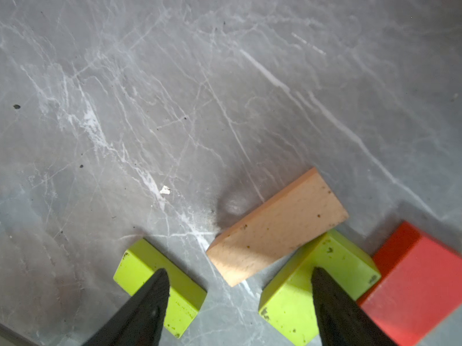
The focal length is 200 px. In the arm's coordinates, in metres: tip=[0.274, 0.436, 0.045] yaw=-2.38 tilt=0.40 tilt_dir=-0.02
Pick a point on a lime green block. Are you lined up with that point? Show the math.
Lime green block: at (337, 263)
Spot straight below the gripper: (244, 261)
Error right in the image ≈ 0.046 m
Error up in the image ≈ 0.007 m
Image right, in the arm's axes = (cos(yaw), sin(yaw)) = (cos(-2.38), sin(-2.38)) = (-0.724, -0.690)
Image up, in the arm's axes = (-sin(yaw), cos(yaw)) = (0.690, -0.724)
Move = error right × image right + error up × image up = 0.046 × (-0.724, -0.690) + 0.007 × (0.690, -0.724) = (-0.028, -0.037) m
Target = tip + move = (0.274, 0.436) + (-0.028, -0.037) = (0.246, 0.399) m
Distance to move = √((-0.028)² + (-0.037)²) = 0.046 m
Lined up (within 0.02 m)? 0.046 ≥ 0.02, so no
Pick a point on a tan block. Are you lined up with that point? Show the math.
Tan block: at (277, 228)
Spot straight below the gripper: (244, 261)
Error right in the image ≈ 0.017 m
Error up in the image ≈ 0.021 m
Image right, in the arm's axes = (cos(yaw), sin(yaw)) = (cos(-2.38), sin(-2.38)) = (-0.724, -0.690)
Image up, in the arm's axes = (-sin(yaw), cos(yaw)) = (0.690, -0.724)
Move = error right × image right + error up × image up = 0.017 × (-0.724, -0.690) + 0.021 × (0.690, -0.724) = (0.002, -0.027) m
Target = tip + move = (0.274, 0.436) + (0.002, -0.027) = (0.276, 0.409) m
Distance to move = √(0.002² + (-0.027)²) = 0.027 m
Lined up (within 0.02 m)? 0.027 ≥ 0.02, so no
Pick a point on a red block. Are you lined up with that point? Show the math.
Red block: at (419, 285)
Spot straight below the gripper: (244, 261)
Error right in the image ≈ 0.079 m
Error up in the image ≈ 0.003 m
Image right, in the arm's axes = (cos(yaw), sin(yaw)) = (cos(-2.38), sin(-2.38)) = (-0.724, -0.690)
Image up, in the arm's axes = (-sin(yaw), cos(yaw)) = (0.690, -0.724)
Move = error right × image right + error up × image up = 0.079 × (-0.724, -0.690) + 0.003 × (0.690, -0.724) = (-0.055, -0.057) m
Target = tip + move = (0.274, 0.436) + (-0.055, -0.057) = (0.219, 0.379) m
Distance to move = √((-0.055)² + (-0.057)²) = 0.079 m
Lined up (within 0.02 m)? 0.079 ≥ 0.02, so no
